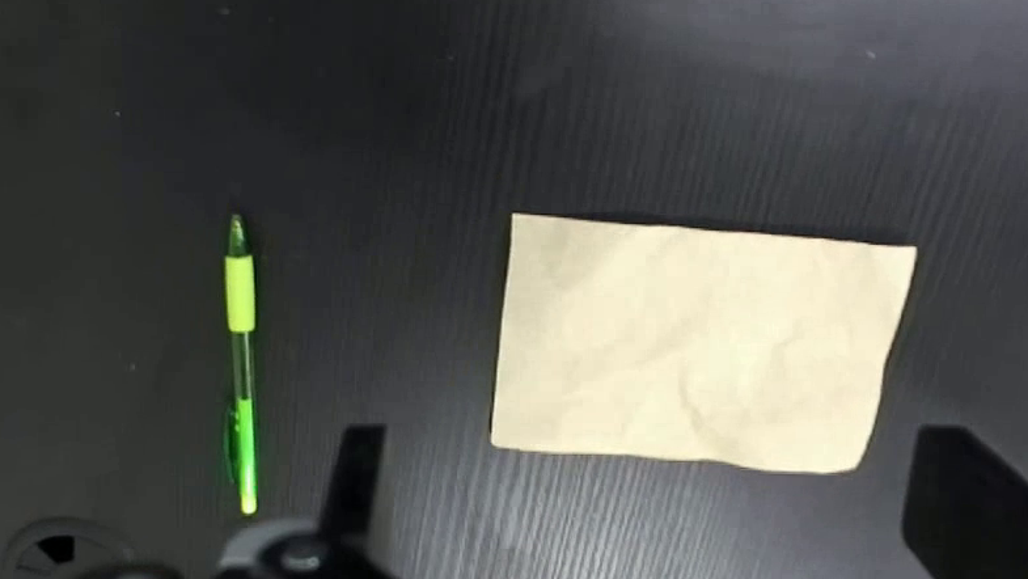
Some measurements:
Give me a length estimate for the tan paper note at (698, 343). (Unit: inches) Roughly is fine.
7 in

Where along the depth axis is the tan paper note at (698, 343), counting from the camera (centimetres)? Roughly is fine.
42 cm

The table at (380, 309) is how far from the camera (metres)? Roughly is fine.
0.41 m

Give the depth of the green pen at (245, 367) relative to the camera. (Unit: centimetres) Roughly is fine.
42 cm

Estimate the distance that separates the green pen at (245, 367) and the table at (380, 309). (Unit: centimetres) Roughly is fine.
7 cm

